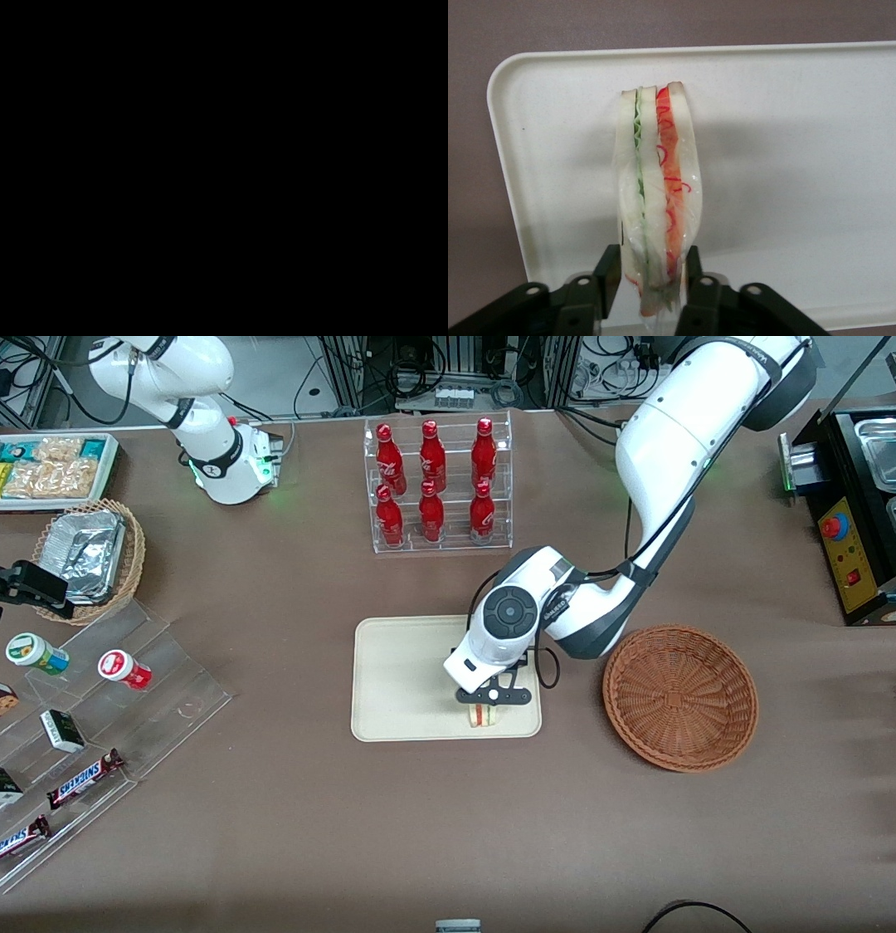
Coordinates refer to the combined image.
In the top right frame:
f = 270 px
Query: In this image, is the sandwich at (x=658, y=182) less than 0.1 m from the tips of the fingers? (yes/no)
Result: Yes
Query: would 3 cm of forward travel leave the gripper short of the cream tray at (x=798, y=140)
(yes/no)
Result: Yes
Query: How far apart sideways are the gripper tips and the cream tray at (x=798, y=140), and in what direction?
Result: 12 cm to the right, approximately.
